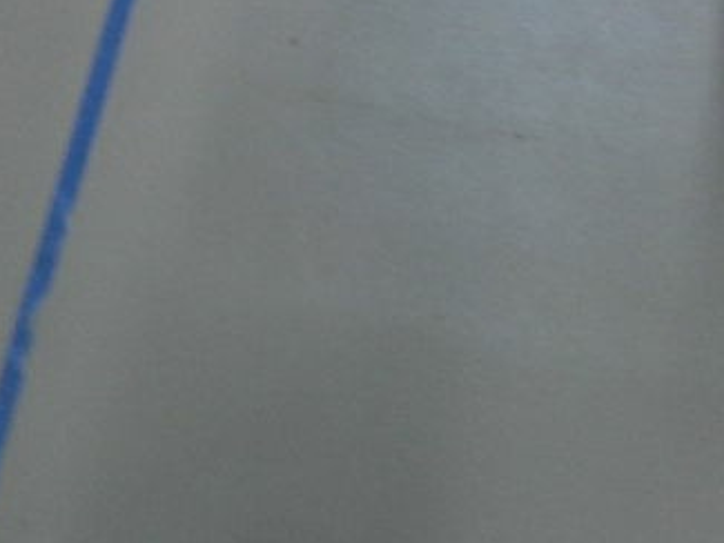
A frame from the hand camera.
<question>Pixel (50, 388) closer than 890 millimeters to the lens? (Y/N)</question>
<answer>Y</answer>
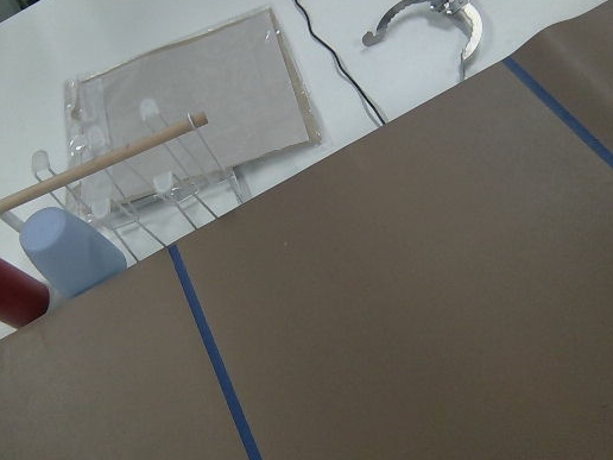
<question>Pixel (152, 39) closer than 500 millimeters to the lens? (Y/N)</question>
<answer>N</answer>
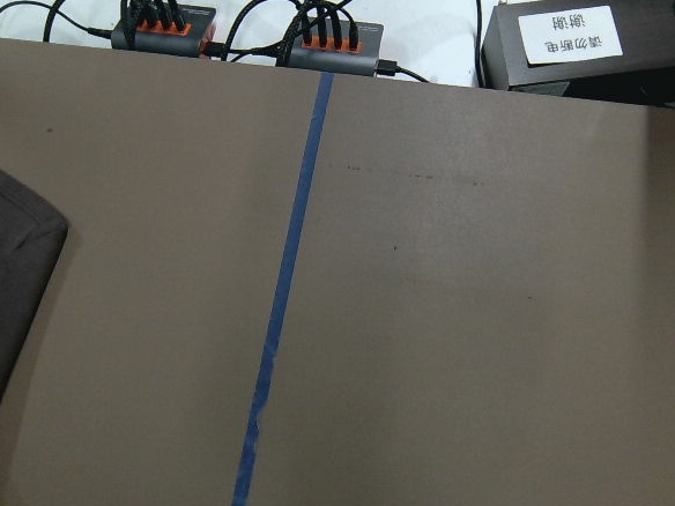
<question>Pixel (192, 263) closer than 200 millimeters to the lens? (Y/N)</question>
<answer>N</answer>
